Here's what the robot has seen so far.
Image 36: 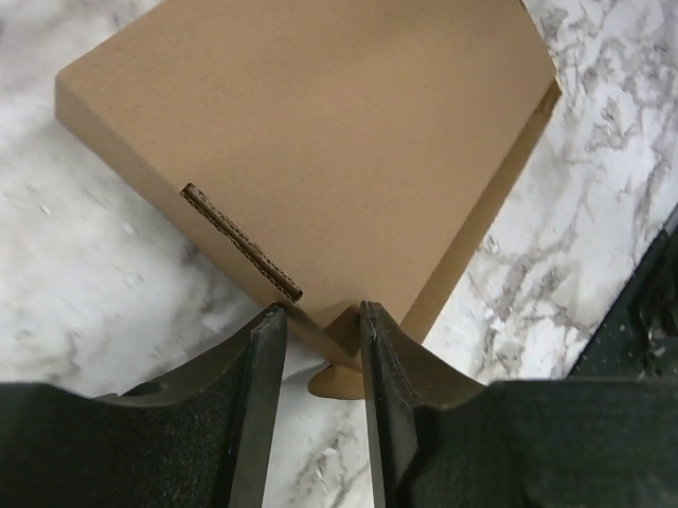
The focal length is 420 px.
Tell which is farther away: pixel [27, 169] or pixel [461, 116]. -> pixel [461, 116]
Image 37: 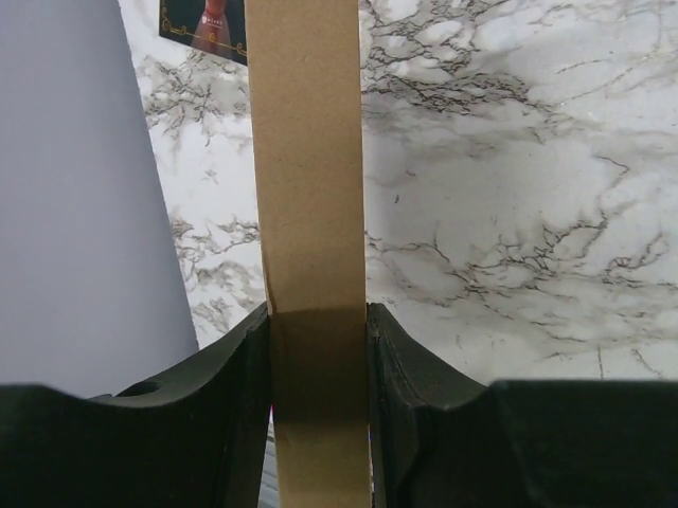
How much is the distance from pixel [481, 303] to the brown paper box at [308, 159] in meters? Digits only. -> 0.182
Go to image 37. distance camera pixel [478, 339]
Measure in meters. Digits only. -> 0.271
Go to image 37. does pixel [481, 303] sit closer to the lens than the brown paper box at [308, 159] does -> No
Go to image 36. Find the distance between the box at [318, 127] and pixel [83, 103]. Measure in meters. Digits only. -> 0.071
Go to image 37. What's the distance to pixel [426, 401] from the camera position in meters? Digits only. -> 0.063
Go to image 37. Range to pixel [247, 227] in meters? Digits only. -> 0.372
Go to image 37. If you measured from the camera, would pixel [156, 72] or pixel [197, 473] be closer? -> pixel [197, 473]
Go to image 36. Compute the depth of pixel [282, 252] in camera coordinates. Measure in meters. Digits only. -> 0.136
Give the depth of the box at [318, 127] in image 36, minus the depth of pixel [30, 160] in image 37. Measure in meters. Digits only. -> -0.233
